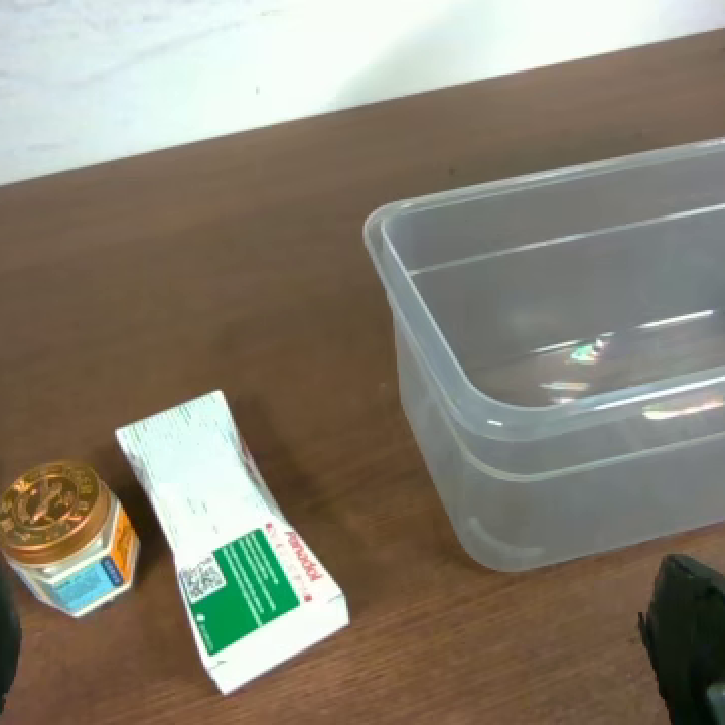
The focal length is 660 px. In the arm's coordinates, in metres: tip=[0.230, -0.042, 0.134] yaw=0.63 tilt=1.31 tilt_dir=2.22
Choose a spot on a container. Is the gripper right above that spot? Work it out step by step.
Container: at (669, 393)
Where the gripper would land: below the image
Offset right in the image ≈ 0.091 m
Offset up in the image ≈ 0.084 m
Image right, in the arm's axes = (cos(yaw), sin(yaw)) = (cos(0.63), sin(0.63)) = (0.808, 0.589)
Image up, in the arm's axes = (-sin(yaw), cos(yaw)) = (-0.589, 0.808)
Move = offset right × image right + offset up × image up = 0.091 × (0.808, 0.589) + 0.084 × (-0.589, 0.808) = (0.024, 0.121) m
New position = tip + move = (0.230, -0.042) + (0.024, 0.121) = (0.254, 0.079) m
Length of the move = √(0.024² + 0.121²) = 0.123 m
Lined up (within 0.02 m)? 0.123 ≥ 0.02, so no
